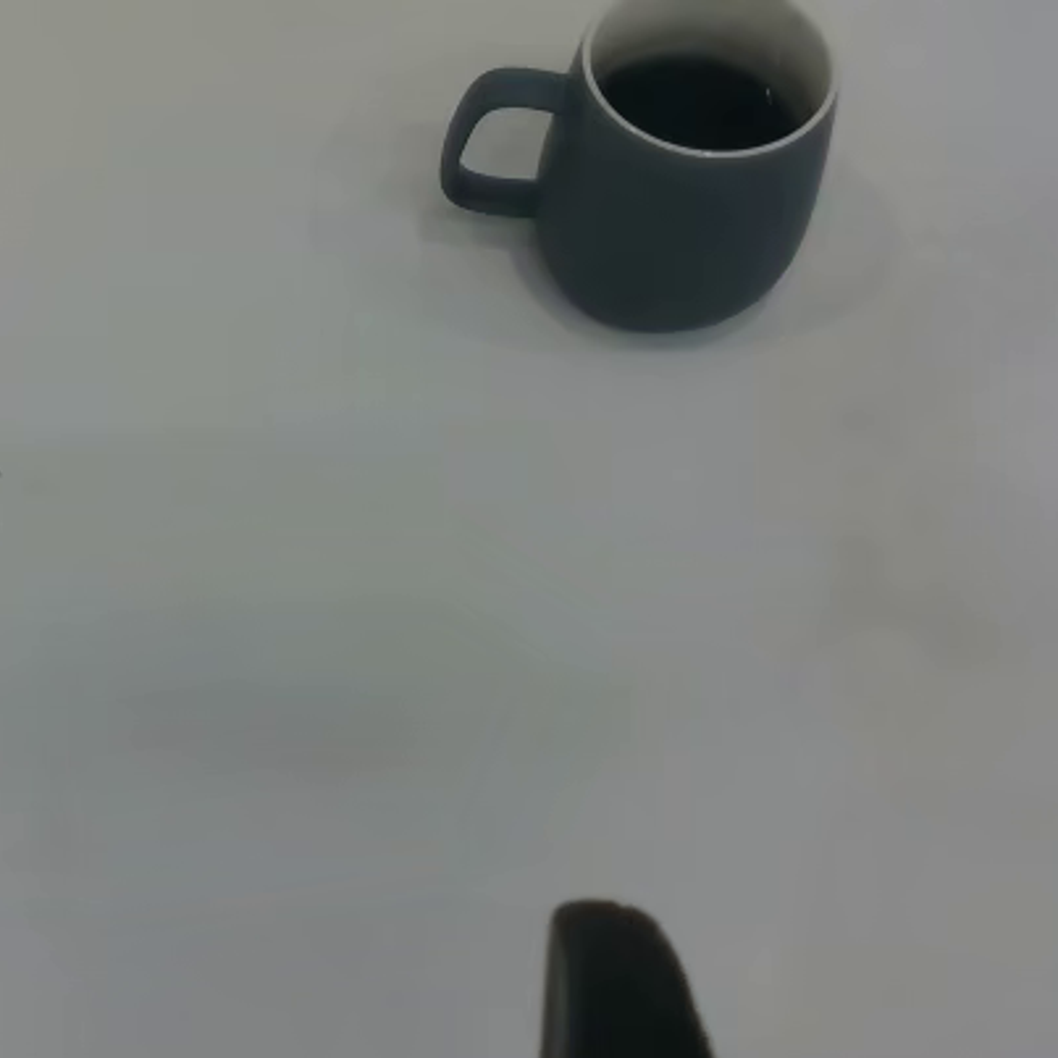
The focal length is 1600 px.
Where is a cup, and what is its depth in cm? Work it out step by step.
Pixel: (683, 169)
Edges: (442, 166), (825, 166)
Apparent size = 825 - 442 = 383 px
Physical size: about 12.7 cm
Depth = focal length * physical size / apparent size = 1600 * 12.7 / 383 = 53.1 cm
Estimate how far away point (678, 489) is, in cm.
53.2
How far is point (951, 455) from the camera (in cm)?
53.6
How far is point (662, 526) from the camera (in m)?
0.526
